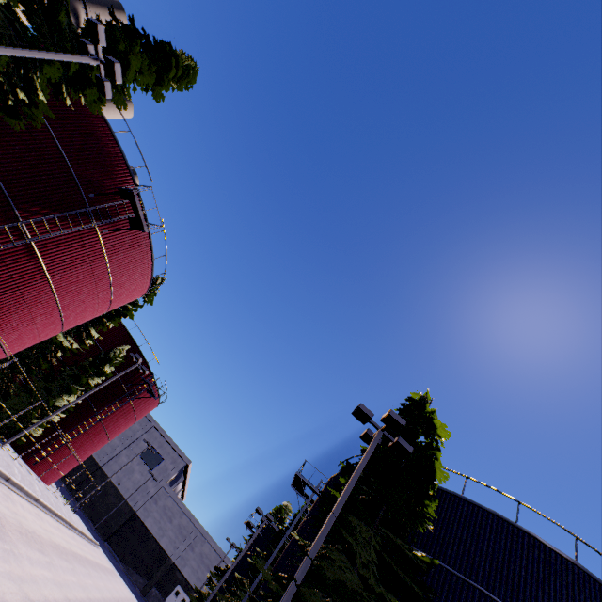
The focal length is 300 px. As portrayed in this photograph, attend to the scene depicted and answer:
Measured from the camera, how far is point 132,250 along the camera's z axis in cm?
1992

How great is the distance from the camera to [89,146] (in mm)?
16781

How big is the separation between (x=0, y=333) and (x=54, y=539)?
12.2m

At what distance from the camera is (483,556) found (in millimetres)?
11734

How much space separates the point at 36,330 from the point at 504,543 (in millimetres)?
26471

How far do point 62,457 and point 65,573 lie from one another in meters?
18.5

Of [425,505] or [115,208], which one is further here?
[115,208]

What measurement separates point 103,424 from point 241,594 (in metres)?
21.2

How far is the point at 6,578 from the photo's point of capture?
8.51 meters

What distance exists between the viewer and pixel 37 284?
16375 millimetres

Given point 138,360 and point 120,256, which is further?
point 138,360

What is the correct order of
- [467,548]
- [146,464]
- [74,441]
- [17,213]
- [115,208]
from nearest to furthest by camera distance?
[467,548] → [17,213] → [115,208] → [74,441] → [146,464]

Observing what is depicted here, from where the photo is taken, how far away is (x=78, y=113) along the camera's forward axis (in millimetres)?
16641

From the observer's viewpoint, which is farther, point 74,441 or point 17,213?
point 74,441

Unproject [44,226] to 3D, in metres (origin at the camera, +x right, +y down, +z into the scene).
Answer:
(-13.29, -3.88, 15.61)

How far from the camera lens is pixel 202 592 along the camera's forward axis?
1342 inches

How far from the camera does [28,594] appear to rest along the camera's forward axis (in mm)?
9172

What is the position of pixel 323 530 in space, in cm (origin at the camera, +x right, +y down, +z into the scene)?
(64, 666, 871)

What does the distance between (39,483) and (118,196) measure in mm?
26326

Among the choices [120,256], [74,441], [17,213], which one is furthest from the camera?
[74,441]

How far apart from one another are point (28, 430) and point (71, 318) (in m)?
9.38

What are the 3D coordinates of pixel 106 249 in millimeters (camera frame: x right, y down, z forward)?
(-11958, -3156, 18531)

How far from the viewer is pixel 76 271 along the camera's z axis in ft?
58.1
